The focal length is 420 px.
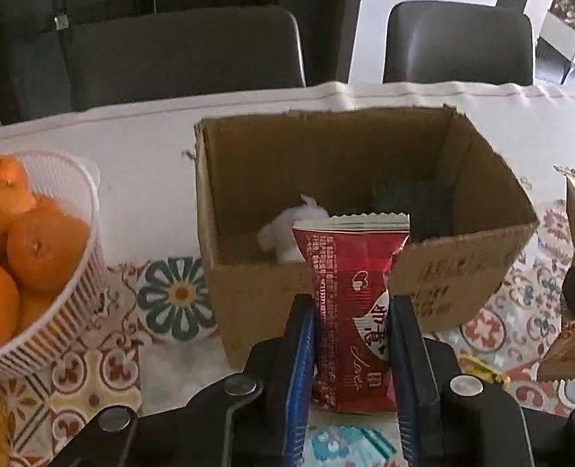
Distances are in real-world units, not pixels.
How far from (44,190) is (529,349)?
1.805ft

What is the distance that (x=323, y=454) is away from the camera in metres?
0.279

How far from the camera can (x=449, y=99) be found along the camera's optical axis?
2.066 ft

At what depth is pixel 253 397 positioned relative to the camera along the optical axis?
0.261 ft

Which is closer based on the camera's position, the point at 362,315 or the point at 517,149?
the point at 362,315

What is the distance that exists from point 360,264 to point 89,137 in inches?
21.55

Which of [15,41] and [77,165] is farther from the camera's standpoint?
[15,41]

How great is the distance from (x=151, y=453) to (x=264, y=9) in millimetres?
628

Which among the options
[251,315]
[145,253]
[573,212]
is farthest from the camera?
[145,253]

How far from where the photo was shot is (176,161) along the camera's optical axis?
51.3 cm

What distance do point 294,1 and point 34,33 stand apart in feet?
3.437

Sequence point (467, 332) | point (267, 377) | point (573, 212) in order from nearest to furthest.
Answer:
point (267, 377)
point (573, 212)
point (467, 332)

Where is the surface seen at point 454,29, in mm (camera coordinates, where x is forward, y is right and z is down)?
(682, 310, -390)

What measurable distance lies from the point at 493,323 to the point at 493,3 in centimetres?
153.4

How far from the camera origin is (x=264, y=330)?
0.960 feet

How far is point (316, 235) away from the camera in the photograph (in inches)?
4.74

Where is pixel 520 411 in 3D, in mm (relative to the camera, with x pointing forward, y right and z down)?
(66, 43, 36)

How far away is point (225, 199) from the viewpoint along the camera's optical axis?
387 mm

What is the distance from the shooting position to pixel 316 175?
380 millimetres

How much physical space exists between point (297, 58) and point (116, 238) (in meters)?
0.386

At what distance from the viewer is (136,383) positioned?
1.105 ft

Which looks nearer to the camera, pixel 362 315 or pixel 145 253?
pixel 362 315

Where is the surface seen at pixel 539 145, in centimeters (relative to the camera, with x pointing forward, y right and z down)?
(56.4, 39.6, -13.7)
